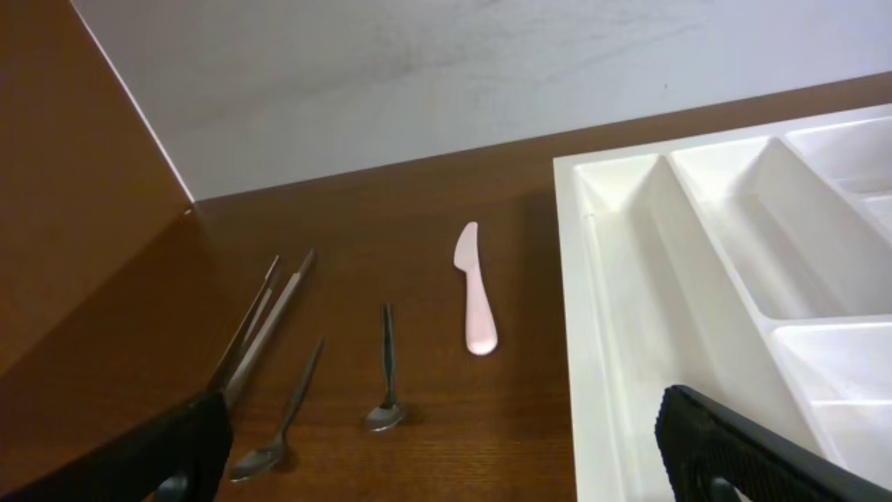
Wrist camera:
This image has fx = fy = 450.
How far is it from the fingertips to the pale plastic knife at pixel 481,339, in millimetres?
224 millimetres

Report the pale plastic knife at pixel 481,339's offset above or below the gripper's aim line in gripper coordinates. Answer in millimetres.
122 millimetres down

